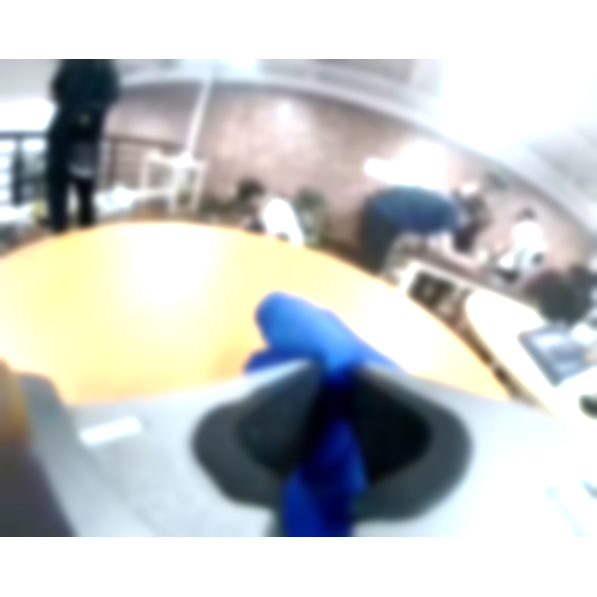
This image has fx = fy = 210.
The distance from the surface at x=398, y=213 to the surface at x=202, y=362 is 1.19m.
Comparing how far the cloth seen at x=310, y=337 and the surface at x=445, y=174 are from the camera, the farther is the surface at x=445, y=174.
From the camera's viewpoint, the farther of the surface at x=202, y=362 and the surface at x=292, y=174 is the surface at x=292, y=174.
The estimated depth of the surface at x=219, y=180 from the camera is 3.34m.
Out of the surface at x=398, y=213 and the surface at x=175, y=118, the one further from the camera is the surface at x=175, y=118.
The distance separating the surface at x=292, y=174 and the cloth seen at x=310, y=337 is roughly 3.45m.
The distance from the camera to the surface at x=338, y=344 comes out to 0.11m.
